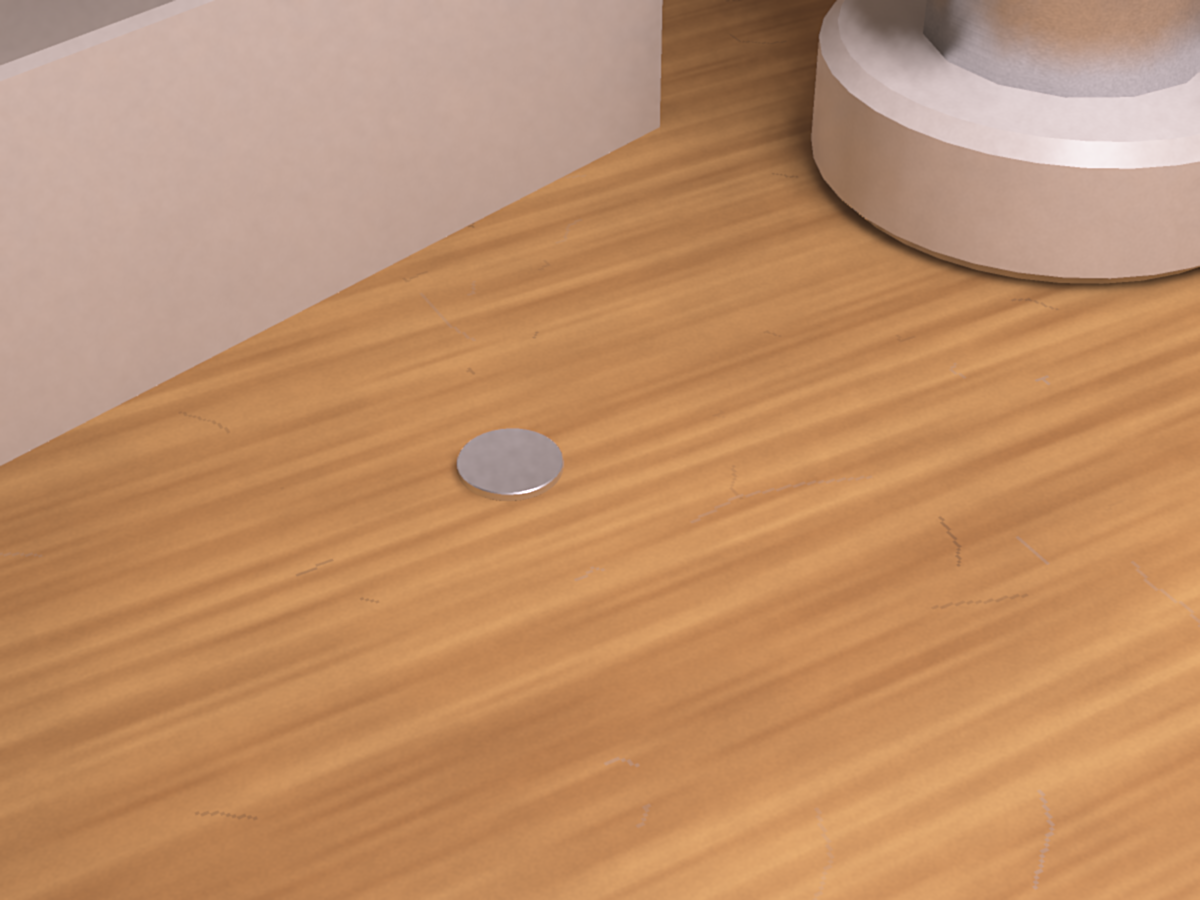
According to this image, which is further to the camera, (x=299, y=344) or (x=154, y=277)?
(x=299, y=344)

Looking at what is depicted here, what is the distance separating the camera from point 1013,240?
39.7 centimetres

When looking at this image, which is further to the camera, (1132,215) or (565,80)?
(565,80)

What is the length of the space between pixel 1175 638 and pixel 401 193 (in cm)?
18.9

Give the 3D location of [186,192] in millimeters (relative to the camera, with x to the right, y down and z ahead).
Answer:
(-81, -50, 359)

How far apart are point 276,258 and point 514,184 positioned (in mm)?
70

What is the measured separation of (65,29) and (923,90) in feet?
0.789

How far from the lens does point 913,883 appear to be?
0.901ft

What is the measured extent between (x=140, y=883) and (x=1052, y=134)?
9.34 inches

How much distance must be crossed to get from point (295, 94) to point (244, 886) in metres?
0.166

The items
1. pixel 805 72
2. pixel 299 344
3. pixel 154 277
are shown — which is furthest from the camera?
pixel 805 72

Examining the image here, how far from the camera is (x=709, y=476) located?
0.351 meters

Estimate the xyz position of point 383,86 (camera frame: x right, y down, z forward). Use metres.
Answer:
(-0.045, -0.076, 0.386)

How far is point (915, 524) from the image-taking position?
340mm

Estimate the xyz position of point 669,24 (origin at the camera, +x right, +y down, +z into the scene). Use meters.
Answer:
(0.019, -0.118, 0.509)

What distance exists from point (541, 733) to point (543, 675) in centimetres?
1.3

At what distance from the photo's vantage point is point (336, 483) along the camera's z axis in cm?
35.0

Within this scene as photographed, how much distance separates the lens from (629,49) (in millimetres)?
440

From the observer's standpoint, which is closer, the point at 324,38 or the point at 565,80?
the point at 324,38

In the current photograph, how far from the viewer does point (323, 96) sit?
0.374 metres

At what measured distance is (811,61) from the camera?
491 millimetres

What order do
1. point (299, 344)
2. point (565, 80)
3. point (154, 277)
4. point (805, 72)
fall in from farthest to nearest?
point (805, 72)
point (565, 80)
point (299, 344)
point (154, 277)

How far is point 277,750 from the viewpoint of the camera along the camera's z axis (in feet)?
0.971
